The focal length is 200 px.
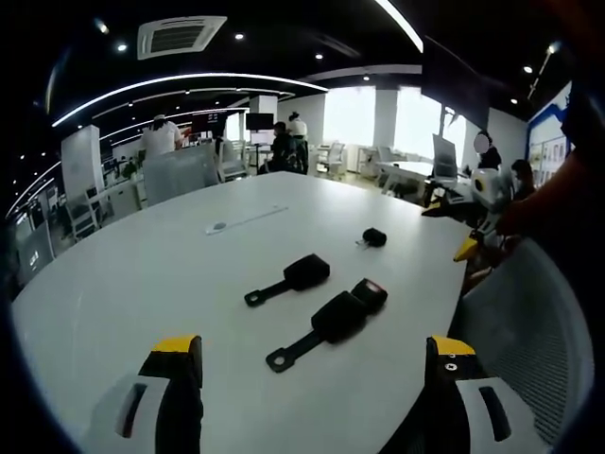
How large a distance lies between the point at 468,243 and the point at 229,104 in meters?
7.35

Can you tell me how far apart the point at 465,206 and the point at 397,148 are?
428.3 cm

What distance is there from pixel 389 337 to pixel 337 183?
2.653 feet

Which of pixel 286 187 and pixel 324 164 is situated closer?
pixel 286 187

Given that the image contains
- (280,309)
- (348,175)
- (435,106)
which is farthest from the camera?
(348,175)

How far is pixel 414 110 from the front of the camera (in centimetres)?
318.9

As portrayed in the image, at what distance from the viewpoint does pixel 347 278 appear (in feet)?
1.19

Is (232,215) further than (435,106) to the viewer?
No

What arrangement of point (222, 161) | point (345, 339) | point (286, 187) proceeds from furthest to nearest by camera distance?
point (222, 161) > point (286, 187) > point (345, 339)

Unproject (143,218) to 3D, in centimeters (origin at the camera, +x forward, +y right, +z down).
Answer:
(60.2, -69.1, -9.7)

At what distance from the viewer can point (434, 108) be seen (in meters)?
2.89

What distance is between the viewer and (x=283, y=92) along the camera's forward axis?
15.560 feet

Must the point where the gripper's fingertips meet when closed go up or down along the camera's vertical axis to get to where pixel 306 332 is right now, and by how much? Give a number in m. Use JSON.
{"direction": "down", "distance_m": 0.069}

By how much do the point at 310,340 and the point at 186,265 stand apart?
311 millimetres

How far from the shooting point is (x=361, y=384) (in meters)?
0.19

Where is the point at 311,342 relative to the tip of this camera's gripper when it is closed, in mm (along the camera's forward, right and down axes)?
(128, -4, 76)

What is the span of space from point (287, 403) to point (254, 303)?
0.17 m

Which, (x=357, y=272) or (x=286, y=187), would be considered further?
(x=286, y=187)

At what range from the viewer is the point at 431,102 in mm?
2876

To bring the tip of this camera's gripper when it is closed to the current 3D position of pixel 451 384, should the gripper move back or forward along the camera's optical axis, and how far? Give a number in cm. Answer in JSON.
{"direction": "back", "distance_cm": 6.7}

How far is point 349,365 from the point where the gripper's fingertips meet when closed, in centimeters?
14.6

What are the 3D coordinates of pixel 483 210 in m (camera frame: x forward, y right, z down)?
(0.281, 0.335, -0.061)

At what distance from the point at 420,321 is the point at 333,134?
5.28 meters

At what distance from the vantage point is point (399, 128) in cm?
357.0

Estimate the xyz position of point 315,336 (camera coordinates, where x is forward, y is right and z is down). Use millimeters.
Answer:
(252, 5, 129)

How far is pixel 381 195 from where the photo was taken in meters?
0.82

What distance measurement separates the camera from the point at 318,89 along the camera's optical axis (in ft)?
14.23
